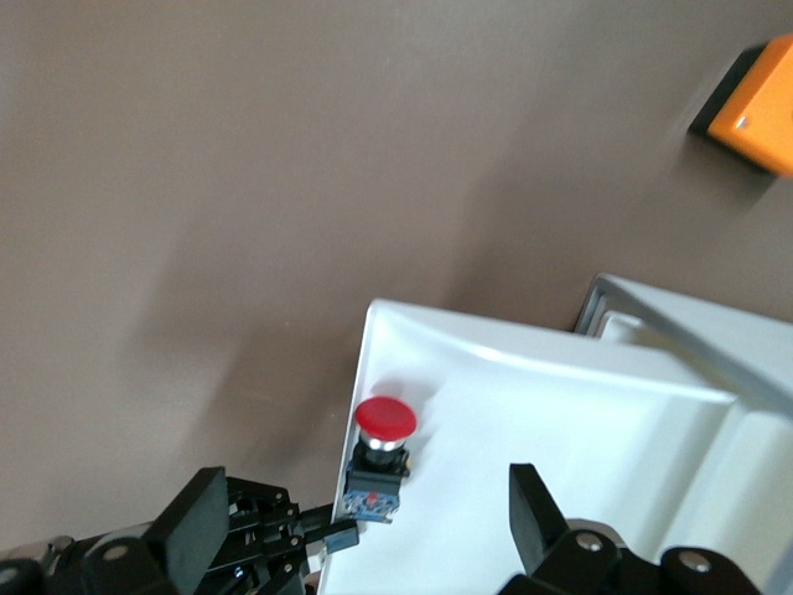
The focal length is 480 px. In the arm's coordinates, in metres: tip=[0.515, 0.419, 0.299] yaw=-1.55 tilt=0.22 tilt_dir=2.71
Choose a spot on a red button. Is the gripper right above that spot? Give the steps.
Red button: pixel (387, 420)
Where the gripper would land: (398, 338)
Offset right in the image ≈ -0.006 m
Offset up in the image ≈ -0.049 m
Image right, in the arm's axes = (cos(yaw), sin(yaw)) = (cos(-1.55), sin(-1.55)) = (0.021, -1.000)
Image up, in the arm's axes = (-sin(yaw), cos(yaw)) = (1.000, 0.021)
Move = offset right × image right + offset up × image up = -0.006 × (0.021, -1.000) + (-0.049) × (1.000, 0.021) = (-0.049, 0.005) m
New position = tip + move = (0.515, 0.419) + (-0.049, 0.005) = (0.466, 0.424) m
Distance to move = √((-0.049)² + 0.005²) = 0.049 m
Lined up (within 0.02 m)? 0.049 ≥ 0.02, so no
